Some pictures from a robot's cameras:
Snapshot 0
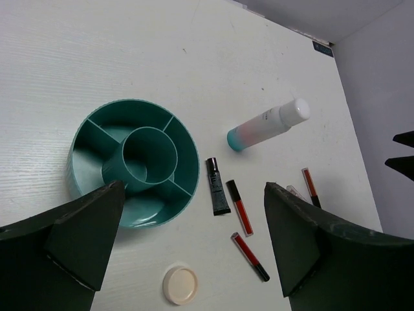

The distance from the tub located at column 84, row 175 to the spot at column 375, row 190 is 0.834 metres.
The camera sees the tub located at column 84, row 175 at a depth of 0.317 metres.
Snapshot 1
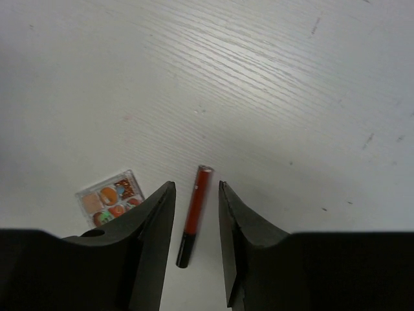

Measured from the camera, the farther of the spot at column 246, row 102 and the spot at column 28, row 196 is the spot at column 28, row 196.
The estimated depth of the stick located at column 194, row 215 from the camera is 0.241 metres.
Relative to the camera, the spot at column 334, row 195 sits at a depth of 0.223 metres.
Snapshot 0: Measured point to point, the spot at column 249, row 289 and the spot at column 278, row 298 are 0.071 metres apart.
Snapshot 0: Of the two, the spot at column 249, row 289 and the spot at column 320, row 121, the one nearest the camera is the spot at column 249, row 289.
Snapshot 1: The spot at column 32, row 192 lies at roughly 0.276 metres from the camera.
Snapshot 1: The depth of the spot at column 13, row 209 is 0.284 metres.
